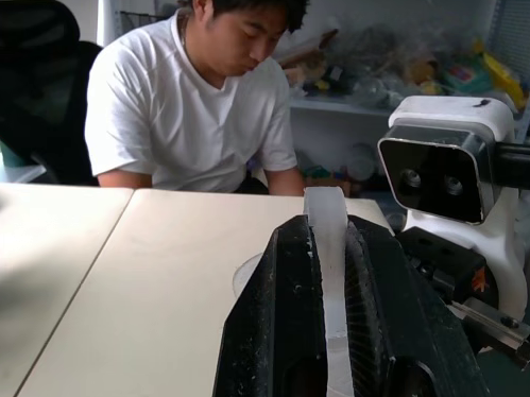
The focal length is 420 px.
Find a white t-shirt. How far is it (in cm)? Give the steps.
Pixel: (194, 103)
Edge pixels: (88, 100), (288, 107)
Size in the image = sqrt((288 - 88)^2 + (107 - 100)^2) = 200 px
True size ≈ 44.1 cm
Depth = focal length * true size / size in the image = 420 * 44.1 / 200 = 92.6 cm
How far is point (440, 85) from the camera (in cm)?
156.3
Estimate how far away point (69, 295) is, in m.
0.418
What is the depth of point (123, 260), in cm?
48.3
